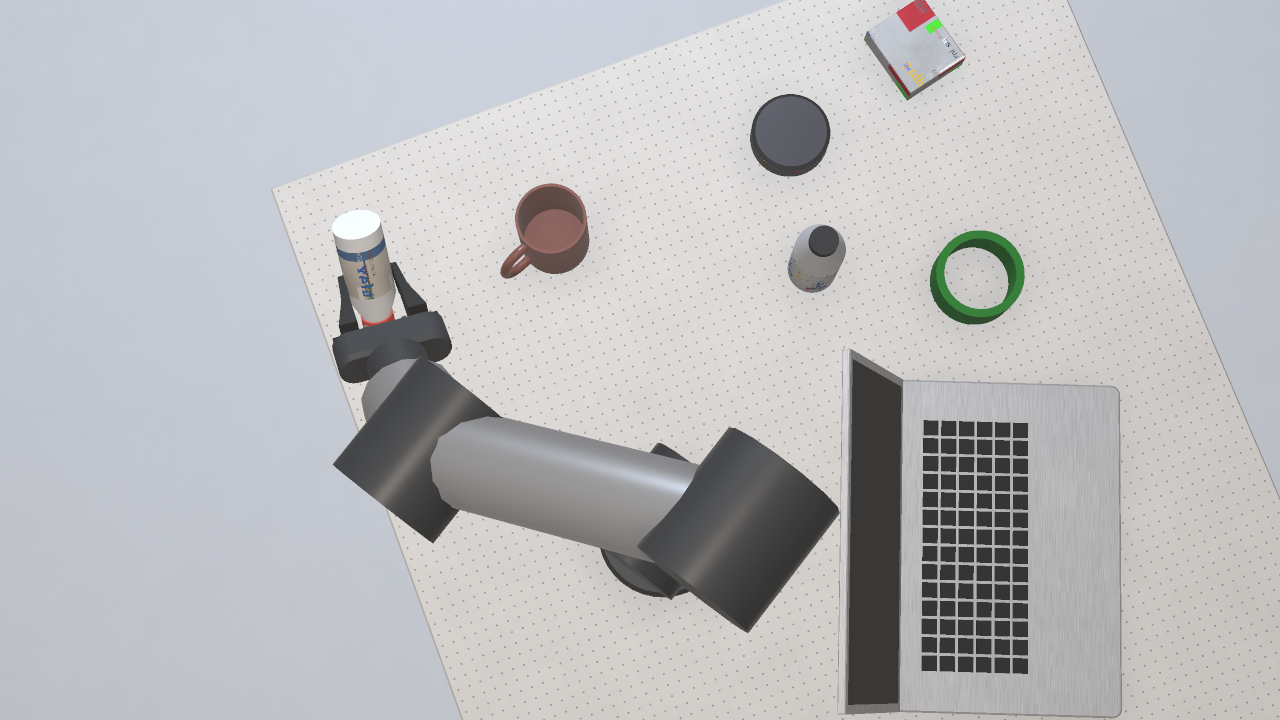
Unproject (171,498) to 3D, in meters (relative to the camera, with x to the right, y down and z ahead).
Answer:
(-0.699, 0.207, 3.023)

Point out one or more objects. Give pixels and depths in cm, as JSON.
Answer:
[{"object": "can", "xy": [790, 135], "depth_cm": 217.3}]

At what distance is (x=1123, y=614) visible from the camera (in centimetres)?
213.1

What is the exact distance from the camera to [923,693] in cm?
210.8

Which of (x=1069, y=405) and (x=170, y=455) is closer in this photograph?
(x=1069, y=405)

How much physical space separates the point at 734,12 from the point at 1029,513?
1248mm

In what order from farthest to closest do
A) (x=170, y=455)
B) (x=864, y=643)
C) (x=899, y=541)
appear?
1. (x=170, y=455)
2. (x=899, y=541)
3. (x=864, y=643)

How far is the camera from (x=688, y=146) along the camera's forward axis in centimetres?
220.7

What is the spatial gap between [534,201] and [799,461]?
39.4 cm

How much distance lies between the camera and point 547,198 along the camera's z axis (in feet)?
7.019

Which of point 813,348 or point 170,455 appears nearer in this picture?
point 813,348

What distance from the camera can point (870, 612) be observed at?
200.2 cm

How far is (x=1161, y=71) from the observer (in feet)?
10.234

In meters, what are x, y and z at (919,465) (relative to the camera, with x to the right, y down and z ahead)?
(0.296, 0.112, 2.143)

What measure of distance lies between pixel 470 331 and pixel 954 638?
0.606m

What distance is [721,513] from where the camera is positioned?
146.1cm

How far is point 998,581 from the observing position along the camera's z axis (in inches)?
83.65

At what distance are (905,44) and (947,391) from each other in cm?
37.9
